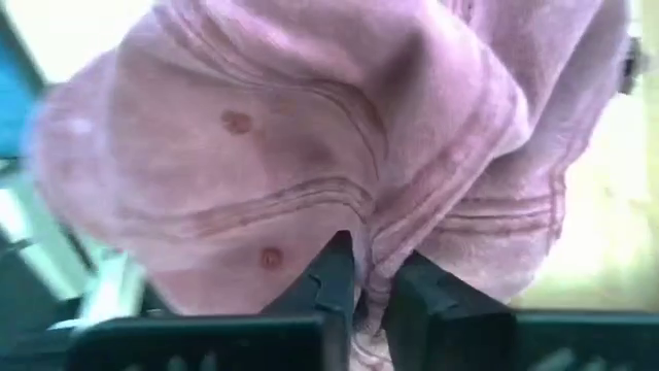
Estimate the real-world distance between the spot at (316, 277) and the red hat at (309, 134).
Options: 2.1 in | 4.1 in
2.1 in
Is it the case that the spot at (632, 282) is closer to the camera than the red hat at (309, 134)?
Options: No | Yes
No
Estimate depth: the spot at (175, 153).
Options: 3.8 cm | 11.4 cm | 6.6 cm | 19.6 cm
11.4 cm
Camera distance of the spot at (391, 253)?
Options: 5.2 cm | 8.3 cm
8.3 cm
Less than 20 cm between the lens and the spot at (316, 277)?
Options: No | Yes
Yes
